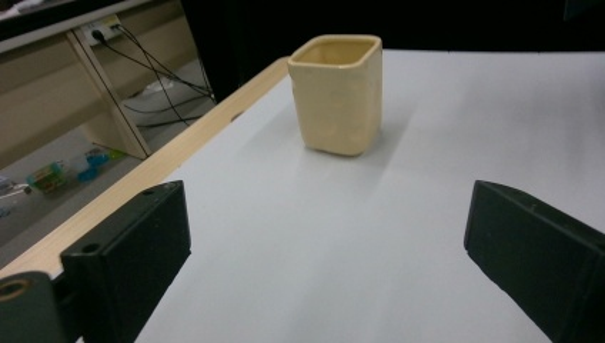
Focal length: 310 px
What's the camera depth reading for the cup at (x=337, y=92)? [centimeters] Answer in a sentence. It's about 30 centimetres away.
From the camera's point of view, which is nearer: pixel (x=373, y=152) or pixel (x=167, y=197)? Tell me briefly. Pixel (x=167, y=197), I think.
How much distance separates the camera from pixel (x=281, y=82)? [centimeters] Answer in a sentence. It's 55 centimetres away.
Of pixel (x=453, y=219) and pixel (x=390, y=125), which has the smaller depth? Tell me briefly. Pixel (x=453, y=219), it seems.
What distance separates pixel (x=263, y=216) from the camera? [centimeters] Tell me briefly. Maybe 31 centimetres.
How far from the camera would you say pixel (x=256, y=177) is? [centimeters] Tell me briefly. 36 centimetres from the camera.
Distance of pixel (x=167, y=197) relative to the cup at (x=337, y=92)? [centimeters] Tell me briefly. Best guess: 25 centimetres.
